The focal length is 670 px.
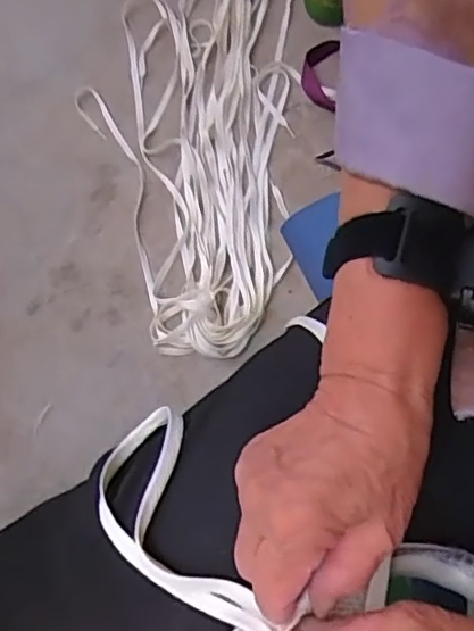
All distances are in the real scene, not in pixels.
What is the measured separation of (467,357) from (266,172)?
54.6 centimetres

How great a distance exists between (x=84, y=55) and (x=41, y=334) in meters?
0.41

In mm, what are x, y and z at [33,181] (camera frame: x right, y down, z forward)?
(-248, -165, 840)

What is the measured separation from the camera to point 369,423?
26.6 centimetres

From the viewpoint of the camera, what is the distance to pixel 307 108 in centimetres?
86.7

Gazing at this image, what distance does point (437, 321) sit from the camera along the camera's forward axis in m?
0.28

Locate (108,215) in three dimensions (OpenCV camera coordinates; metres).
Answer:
(-0.153, -0.120, 0.814)

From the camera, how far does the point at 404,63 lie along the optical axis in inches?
10.63

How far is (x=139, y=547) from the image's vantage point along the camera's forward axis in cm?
32.8

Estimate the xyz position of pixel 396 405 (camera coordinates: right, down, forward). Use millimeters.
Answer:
(65, 37, 269)

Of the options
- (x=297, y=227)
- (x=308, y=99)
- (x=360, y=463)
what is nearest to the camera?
(x=360, y=463)

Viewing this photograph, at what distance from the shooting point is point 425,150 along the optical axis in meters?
0.27

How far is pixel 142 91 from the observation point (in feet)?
2.95

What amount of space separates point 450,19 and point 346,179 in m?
0.08

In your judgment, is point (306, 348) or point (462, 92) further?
point (306, 348)

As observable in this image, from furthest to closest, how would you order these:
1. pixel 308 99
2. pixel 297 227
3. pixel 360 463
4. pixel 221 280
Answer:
pixel 308 99 → pixel 221 280 → pixel 297 227 → pixel 360 463

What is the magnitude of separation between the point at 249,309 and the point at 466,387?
1.482 feet

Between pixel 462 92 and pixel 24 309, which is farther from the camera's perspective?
pixel 24 309

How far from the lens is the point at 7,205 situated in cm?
82.5

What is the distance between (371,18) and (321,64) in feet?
2.10

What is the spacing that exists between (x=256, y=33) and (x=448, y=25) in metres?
0.72

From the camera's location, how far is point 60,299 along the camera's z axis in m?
0.77

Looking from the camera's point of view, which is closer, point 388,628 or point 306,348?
point 388,628
